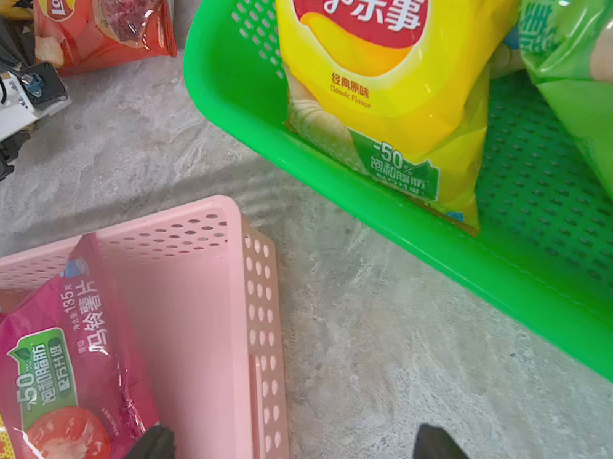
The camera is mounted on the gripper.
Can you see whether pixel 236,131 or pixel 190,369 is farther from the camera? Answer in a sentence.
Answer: Depth comparison of pixel 236,131 and pixel 190,369: the farther is pixel 190,369.
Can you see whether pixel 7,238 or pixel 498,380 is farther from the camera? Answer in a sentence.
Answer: Depth comparison of pixel 7,238 and pixel 498,380: the farther is pixel 7,238.
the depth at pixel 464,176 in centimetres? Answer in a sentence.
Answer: Pixel 464,176 is at a depth of 23.4cm.
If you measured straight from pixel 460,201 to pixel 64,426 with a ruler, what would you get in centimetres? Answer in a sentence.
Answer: The 3D distance between pixel 460,201 and pixel 64,426 comes to 27.9cm.
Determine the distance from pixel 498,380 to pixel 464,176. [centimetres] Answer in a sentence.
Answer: The distance from pixel 498,380 to pixel 464,176 is 11.8cm.
